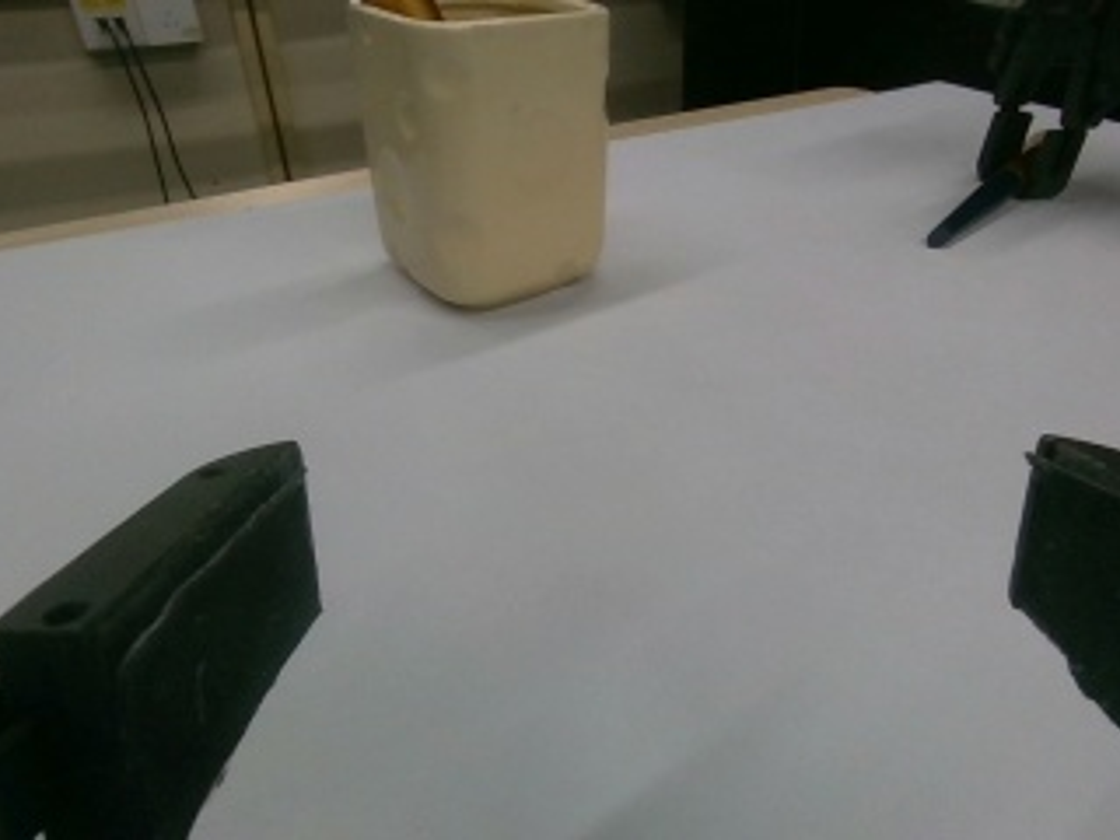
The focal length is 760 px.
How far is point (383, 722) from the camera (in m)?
0.16
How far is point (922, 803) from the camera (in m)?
0.15
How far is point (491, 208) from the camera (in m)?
0.29
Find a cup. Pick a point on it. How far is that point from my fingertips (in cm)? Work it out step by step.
Where the fingertips would meet: pixel (653, 470), depth ≈ 11.4 cm
Cup: pixel (484, 148), depth ≈ 27.2 cm
Ahead = object depth − fingertip depth = 27.2 − 11.4 = 15.8 cm
Right of the fingertips ≈ -4.7 cm
Down from the fingertips ≈ -10.5 cm
Total distance = √(ahead² + right² + down²) = √(15.8² + (-4.7)² + (-10.5)²) = 19.5 cm
